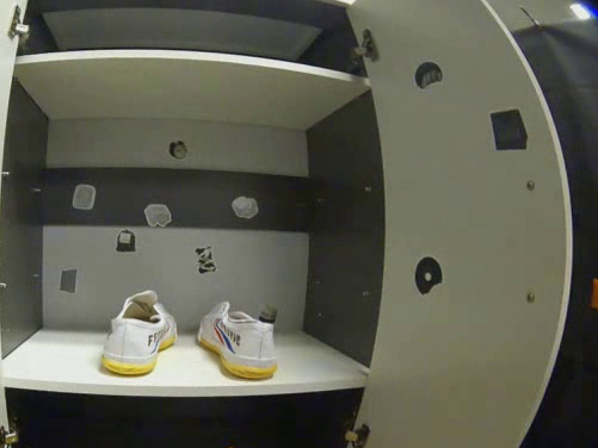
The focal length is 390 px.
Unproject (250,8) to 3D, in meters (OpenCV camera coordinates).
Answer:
(-0.029, -0.406, 0.551)

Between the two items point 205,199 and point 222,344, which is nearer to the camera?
point 222,344

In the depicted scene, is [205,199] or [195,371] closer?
[195,371]

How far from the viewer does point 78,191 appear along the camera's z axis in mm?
579

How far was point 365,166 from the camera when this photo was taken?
1.825ft

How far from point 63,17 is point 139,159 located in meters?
0.33

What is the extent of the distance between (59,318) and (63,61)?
19.37 inches

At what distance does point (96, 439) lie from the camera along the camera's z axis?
1.521 ft

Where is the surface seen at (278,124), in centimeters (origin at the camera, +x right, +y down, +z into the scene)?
(-2.5, -21.4, 72.0)

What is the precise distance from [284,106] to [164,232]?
33.0 cm

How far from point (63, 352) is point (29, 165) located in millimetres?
332

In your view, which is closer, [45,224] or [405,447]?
[405,447]

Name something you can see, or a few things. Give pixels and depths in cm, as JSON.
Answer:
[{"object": "cabinet", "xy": [184, 85], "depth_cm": 52.1}]

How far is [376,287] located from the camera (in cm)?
51.5

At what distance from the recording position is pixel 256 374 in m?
0.41

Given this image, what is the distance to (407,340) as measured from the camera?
41.7 cm

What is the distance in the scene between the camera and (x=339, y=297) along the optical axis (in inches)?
23.95

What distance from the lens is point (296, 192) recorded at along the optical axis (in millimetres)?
745
